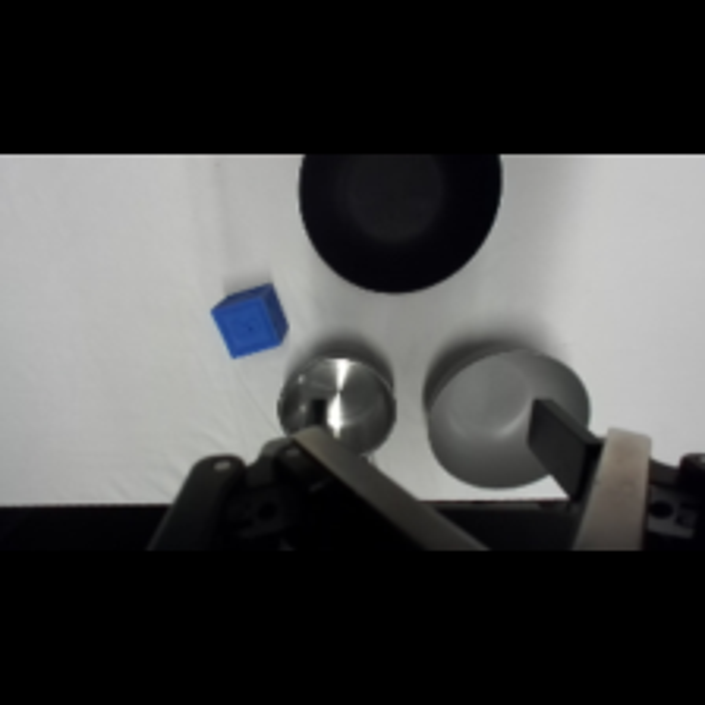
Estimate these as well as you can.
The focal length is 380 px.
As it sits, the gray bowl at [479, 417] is 5.8 centimeters tall.
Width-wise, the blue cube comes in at 6.5 centimeters.
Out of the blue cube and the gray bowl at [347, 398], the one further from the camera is the gray bowl.
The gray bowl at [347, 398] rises 3.0 centimeters from the tabletop.
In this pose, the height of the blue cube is 5.0 centimeters.
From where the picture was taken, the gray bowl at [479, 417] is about 48.1 centimeters away.
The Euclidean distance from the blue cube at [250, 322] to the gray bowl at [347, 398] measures 15.7 centimeters.
